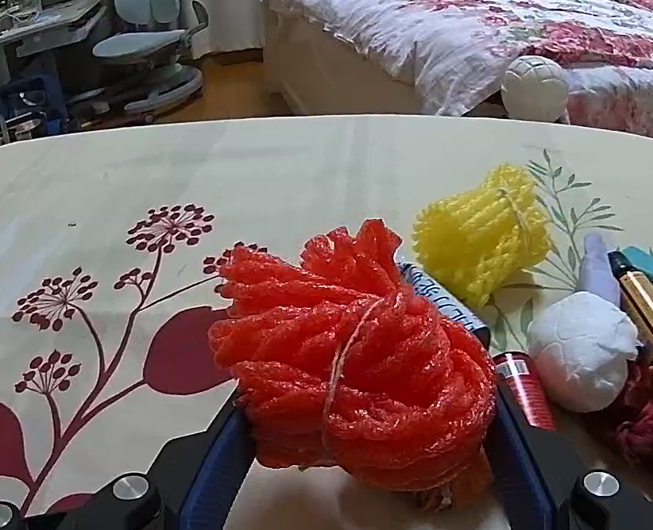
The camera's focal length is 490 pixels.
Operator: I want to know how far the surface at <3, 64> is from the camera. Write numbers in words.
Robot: Sixty-one inches
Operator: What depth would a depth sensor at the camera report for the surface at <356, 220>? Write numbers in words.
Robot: Eleven inches
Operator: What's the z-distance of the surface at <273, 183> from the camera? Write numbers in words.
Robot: Thirteen inches
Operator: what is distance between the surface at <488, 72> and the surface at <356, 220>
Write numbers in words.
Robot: Eighteen inches
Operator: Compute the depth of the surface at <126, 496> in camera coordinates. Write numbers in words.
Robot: Three inches
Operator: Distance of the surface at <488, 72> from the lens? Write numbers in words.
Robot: Twenty-four inches
